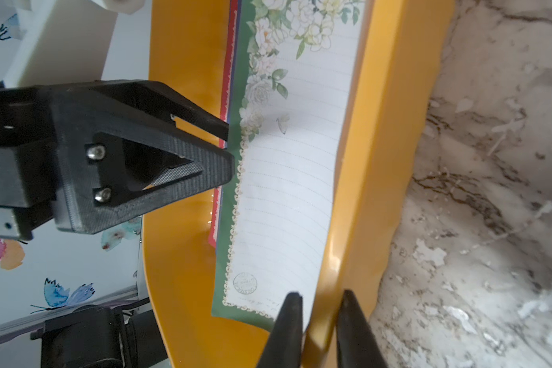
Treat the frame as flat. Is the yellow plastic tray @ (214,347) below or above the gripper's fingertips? below
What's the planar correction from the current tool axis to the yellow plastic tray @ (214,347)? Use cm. 8.1 cm to the left; 13.7 cm down
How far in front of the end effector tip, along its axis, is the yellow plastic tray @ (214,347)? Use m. 0.065 m
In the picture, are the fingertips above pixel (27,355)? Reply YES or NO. YES
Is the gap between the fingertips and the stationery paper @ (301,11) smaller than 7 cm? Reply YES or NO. NO
